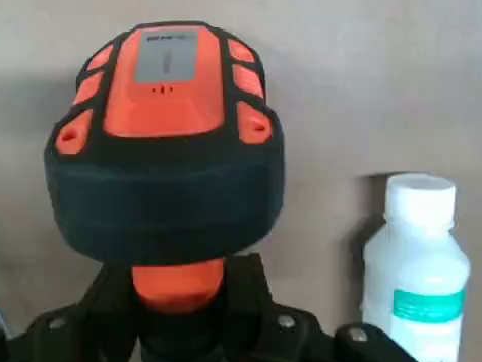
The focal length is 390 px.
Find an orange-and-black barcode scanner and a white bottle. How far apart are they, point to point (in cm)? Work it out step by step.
Orange-and-black barcode scanner: pixel (164, 155), depth: about 7.8 cm
White bottle: pixel (417, 269), depth: about 17.5 cm
Difference across the image: about 11.5 cm
Depth difference = 17.5 - 7.8 = 9.7 cm
Distance = sqrt(difference across the image^2 + depth difference^2) = sqrt(11.5^2 + 9.7^2) = 15.0 cm
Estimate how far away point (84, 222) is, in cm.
7.9
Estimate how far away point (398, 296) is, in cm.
17.9
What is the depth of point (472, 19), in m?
0.188
